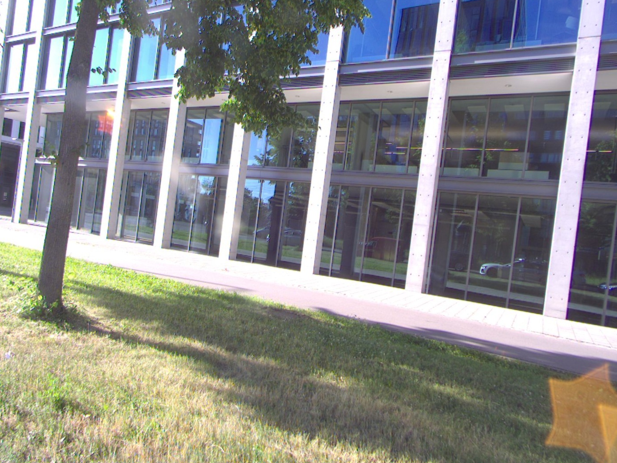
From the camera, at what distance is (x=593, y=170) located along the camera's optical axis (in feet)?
78.1

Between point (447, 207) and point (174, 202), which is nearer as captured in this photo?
point (447, 207)

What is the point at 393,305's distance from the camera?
10813 millimetres

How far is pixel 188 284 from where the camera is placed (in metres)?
10.3

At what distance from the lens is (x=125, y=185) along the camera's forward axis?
25703 mm

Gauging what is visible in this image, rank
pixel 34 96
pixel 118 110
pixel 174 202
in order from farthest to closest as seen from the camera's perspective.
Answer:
pixel 34 96 > pixel 118 110 > pixel 174 202

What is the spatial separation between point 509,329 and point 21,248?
1383 cm

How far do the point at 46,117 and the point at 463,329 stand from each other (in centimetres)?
2849

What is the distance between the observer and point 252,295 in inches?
352

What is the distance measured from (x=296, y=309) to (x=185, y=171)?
14.3 meters

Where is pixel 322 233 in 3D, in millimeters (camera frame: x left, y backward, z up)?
(-479, -15770, -75)

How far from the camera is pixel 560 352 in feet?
26.5

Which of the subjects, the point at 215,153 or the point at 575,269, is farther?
the point at 215,153

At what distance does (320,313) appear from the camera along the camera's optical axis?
851 cm

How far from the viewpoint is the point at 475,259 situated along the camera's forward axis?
15.0 meters

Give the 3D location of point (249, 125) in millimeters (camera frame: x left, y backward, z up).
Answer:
(938, -6867, 1618)

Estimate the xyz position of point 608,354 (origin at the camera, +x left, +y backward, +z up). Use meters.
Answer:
(-5.50, -8.45, -2.17)

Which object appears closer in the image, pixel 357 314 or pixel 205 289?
pixel 357 314

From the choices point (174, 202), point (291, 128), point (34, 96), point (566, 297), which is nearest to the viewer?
point (291, 128)

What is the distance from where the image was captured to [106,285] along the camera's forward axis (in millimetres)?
8133

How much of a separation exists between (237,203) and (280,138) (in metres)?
10.7

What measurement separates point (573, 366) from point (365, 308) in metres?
4.00

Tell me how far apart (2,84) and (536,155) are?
29720 millimetres
